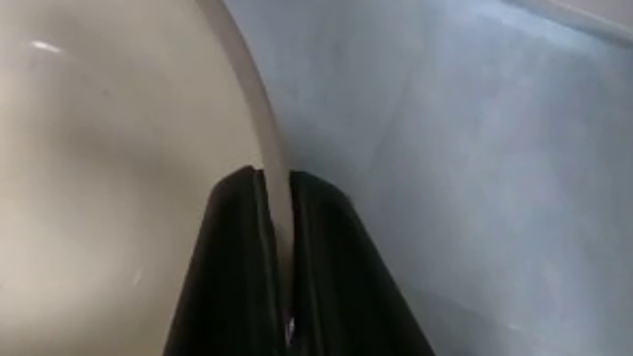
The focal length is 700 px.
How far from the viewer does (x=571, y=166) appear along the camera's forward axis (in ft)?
2.118

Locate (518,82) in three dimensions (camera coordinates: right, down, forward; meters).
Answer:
(0.172, -0.082, 0.643)

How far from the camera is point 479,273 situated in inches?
25.70

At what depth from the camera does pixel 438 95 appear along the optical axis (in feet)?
2.113

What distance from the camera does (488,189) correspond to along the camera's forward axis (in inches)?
25.51

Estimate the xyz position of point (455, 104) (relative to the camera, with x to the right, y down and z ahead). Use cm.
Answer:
(12.0, -6.4, 64.4)

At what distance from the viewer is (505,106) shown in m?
0.643

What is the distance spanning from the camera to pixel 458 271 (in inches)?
25.72

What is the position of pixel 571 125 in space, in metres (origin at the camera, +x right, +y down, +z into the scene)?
(0.218, -0.044, 0.643)

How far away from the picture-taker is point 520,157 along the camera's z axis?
646 millimetres

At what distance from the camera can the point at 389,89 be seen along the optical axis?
2.113 feet

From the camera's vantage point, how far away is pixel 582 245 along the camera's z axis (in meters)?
0.649
